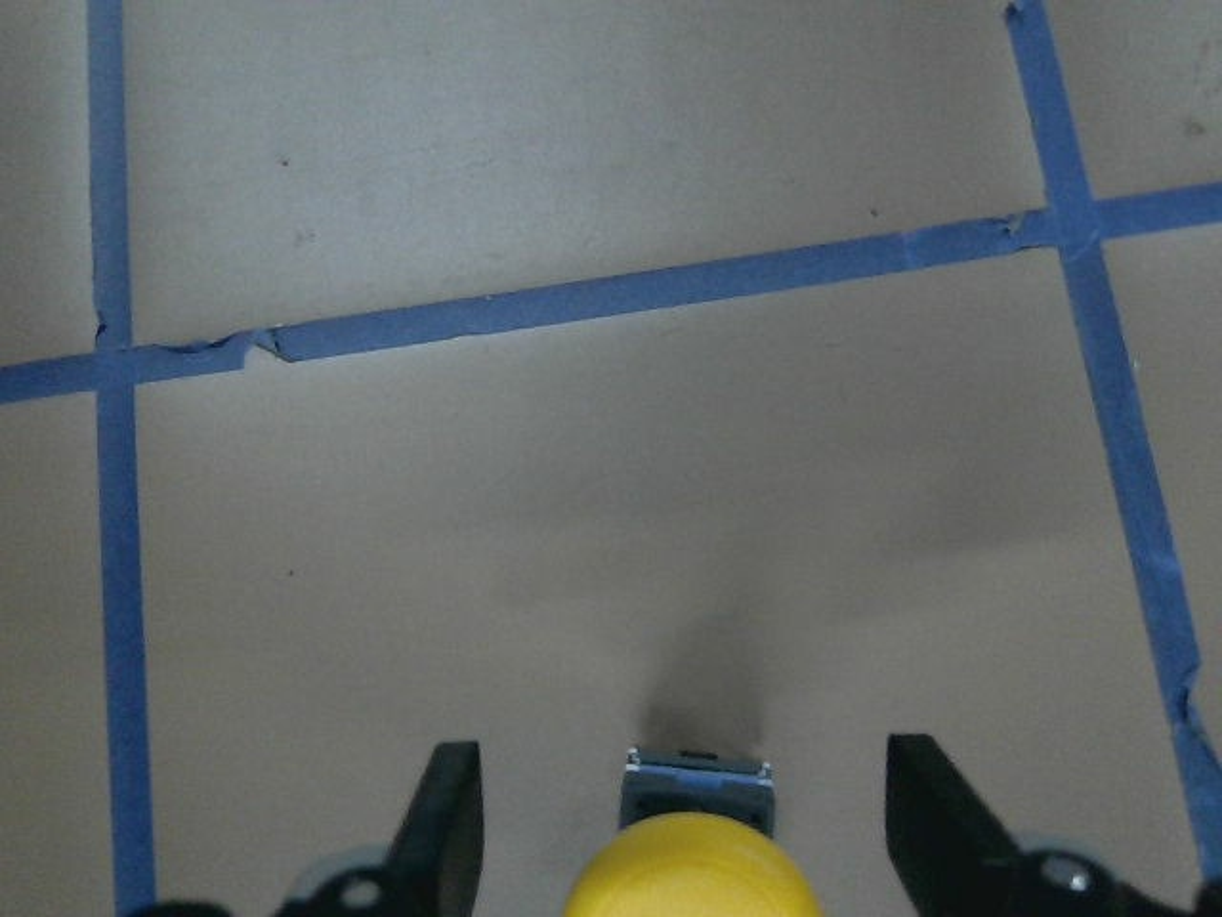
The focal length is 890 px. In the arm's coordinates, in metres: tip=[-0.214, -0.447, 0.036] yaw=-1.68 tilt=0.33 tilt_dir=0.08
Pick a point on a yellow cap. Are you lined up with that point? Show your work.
Yellow cap: at (692, 875)
Spot straight below the gripper: (680, 765)
Error right in the image ~ 0.002 m
Error up in the image ~ -0.010 m
Image right, in the arm's axes = (cos(yaw), sin(yaw)) = (cos(-1.68), sin(-1.68)) = (-0.109, -0.994)
Image up, in the arm's axes = (-sin(yaw), cos(yaw)) = (0.994, -0.109)
Move = error right * image right + error up * image up = 0.002 * (-0.109, -0.994) + (-0.010) * (0.994, -0.109) = (-0.010, -0.001) m
New position = tip + move = (-0.214, -0.447) + (-0.010, -0.001) = (-0.224, -0.448) m
Length of the move = sqrt((-0.010)**2 + (-0.001)**2) = 0.010 m
Lined up (within 0.02 m)? 0.010 < 0.02, so yes
